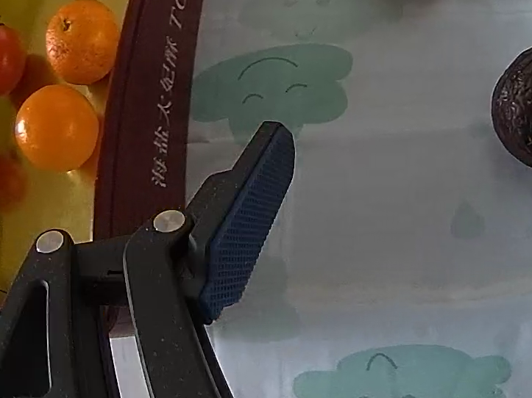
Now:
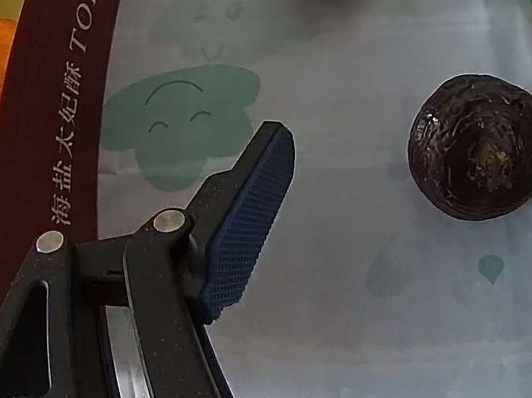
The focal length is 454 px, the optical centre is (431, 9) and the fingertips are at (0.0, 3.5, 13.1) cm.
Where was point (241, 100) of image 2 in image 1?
[335, 73]
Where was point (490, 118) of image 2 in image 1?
out of view
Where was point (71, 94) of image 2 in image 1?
[169, 66]
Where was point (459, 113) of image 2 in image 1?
out of view
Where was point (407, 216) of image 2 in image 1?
[486, 169]
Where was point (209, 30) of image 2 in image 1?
[299, 14]
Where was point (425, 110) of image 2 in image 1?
[509, 73]
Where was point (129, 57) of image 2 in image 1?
[219, 37]
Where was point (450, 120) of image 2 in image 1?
out of view
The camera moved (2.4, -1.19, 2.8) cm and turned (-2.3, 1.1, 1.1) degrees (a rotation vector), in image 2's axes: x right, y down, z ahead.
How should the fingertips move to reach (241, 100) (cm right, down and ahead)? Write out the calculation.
Match in image 1: (335, 73)
Lens distortion: too large to triangulate
Estimated depth ≈ 14.0 cm
Right of the camera ≈ -6.3 cm
Down from the camera ≈ 3.0 cm
From the fingertips = (right, down, depth) - fingertips = (-6.3, 3.0, 14.0) - (0.0, 3.5, 13.1) = (-6.3, -0.5, 0.9) cm
Would closing now pinch that exact spot? no
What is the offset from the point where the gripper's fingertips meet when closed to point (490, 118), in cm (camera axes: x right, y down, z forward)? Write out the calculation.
Match in image 1: out of view, so can't triangulate
Estimated depth ≈ 11.1 cm
Right of the camera = (x - centre x) * depth / focal length = (490 - 431) * 11.1 / 454 = 1.4 cm
Down from the camera = (y - centre y) * depth / focal length = (118 - 9) * 11.1 / 454 = 2.7 cm
From the fingertips = (right, down, depth) - fingertips = (1.4, 2.7, 11.1) - (0.0, 3.5, 13.1) = (1.4, -0.8, -2.0) cm
Would closing now pinch that exact spot? maybe
